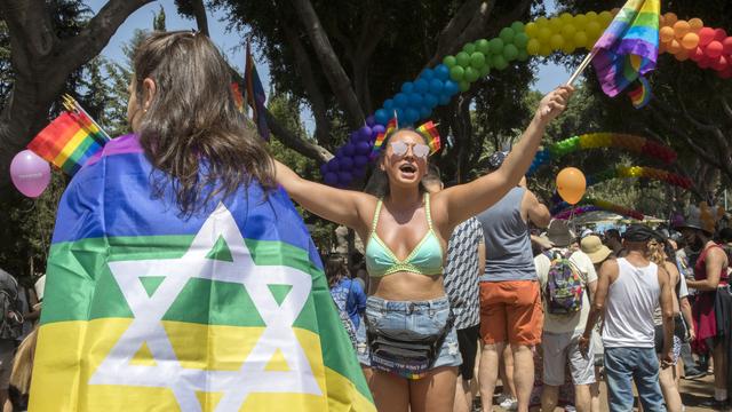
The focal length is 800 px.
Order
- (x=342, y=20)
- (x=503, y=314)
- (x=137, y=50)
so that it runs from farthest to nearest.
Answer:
(x=342, y=20) → (x=503, y=314) → (x=137, y=50)

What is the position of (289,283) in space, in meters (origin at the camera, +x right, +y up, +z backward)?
(-0.20, -0.20, -2.06)

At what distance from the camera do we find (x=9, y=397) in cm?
583

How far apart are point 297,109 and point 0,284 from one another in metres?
15.5

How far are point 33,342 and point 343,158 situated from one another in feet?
22.1

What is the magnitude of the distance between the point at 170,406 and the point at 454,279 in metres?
3.25

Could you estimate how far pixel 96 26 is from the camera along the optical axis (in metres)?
8.55

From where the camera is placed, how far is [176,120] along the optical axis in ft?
6.73

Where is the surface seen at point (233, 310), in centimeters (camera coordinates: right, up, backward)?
(-33, -26, -200)

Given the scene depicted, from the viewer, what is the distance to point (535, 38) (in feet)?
37.5

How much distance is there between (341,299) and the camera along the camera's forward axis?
7.23m

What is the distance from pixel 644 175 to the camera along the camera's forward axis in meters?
25.6

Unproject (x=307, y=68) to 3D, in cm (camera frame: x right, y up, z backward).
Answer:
(-110, 257, -1485)

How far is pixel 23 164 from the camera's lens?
276 inches

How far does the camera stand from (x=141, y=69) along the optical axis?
2.16 m

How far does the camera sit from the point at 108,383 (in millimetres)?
1853

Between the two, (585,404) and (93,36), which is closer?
(585,404)

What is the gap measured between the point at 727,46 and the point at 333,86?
18.9 feet

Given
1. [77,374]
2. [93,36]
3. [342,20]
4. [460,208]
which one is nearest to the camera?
[77,374]

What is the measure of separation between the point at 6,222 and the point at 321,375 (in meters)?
26.3

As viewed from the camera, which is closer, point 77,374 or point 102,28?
point 77,374

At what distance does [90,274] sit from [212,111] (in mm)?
513

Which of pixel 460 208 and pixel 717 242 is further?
pixel 717 242
